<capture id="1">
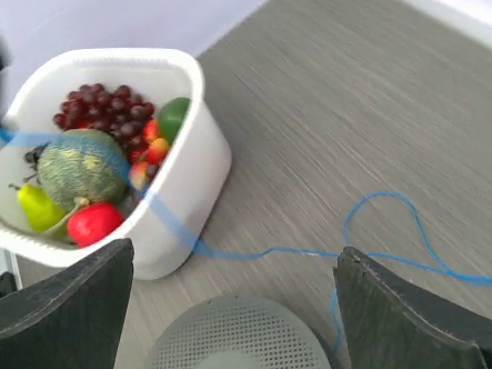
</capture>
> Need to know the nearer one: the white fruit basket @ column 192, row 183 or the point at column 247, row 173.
the white fruit basket @ column 192, row 183
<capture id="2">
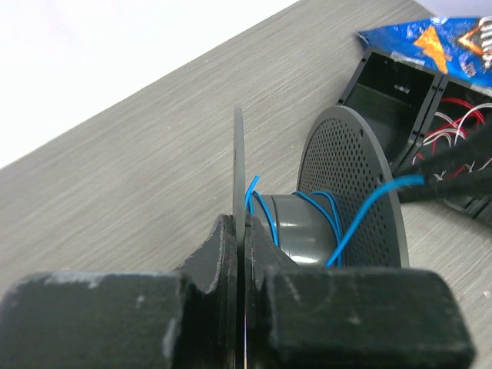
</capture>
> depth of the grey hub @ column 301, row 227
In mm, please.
174 millimeters
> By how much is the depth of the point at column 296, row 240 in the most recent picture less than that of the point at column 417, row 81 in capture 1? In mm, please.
382 millimeters
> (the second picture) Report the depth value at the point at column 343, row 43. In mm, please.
588 millimeters
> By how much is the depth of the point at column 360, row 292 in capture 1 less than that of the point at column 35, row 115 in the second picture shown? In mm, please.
400 millimeters
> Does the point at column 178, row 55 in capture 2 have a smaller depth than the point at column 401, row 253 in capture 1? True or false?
false
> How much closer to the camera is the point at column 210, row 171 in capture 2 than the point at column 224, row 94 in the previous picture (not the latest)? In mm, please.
190 millimeters
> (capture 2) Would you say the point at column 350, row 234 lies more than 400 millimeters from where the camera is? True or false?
false
